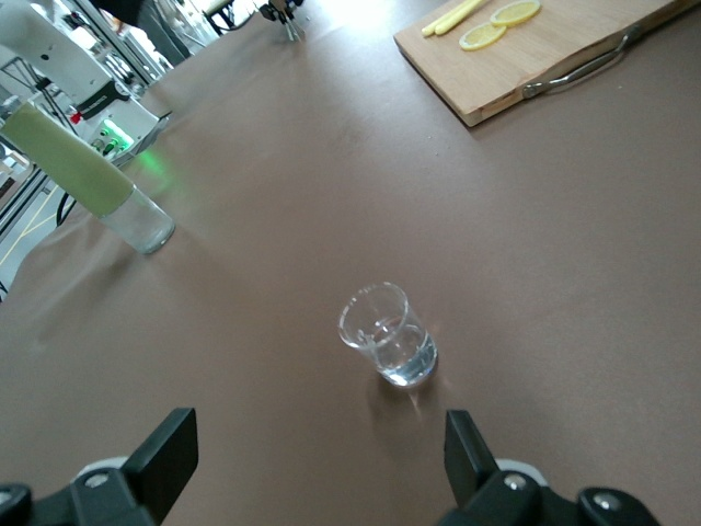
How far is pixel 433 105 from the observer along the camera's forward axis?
1.678 feet

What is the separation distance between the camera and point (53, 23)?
0.92 metres

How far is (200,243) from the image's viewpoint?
58.0cm

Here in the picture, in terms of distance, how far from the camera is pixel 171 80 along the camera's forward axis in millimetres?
1483

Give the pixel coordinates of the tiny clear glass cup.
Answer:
[389,334]

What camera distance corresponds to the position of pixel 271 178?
602 mm

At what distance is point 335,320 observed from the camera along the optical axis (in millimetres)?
364

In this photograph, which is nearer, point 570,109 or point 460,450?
point 460,450

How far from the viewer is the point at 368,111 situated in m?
0.58

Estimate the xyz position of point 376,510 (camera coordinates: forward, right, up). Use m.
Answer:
(0.249, 0.013, -0.145)

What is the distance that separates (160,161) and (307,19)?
0.54 metres

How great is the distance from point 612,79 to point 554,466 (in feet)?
1.15

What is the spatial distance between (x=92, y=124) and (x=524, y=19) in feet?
3.32

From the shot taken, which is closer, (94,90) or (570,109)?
(570,109)

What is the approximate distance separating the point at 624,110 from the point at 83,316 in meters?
0.71

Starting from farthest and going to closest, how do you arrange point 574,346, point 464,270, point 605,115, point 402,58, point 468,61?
point 402,58 > point 468,61 > point 605,115 > point 464,270 > point 574,346

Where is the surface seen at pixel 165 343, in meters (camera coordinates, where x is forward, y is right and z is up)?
(0.468, -0.208, -0.087)

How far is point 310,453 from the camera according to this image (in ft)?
0.97
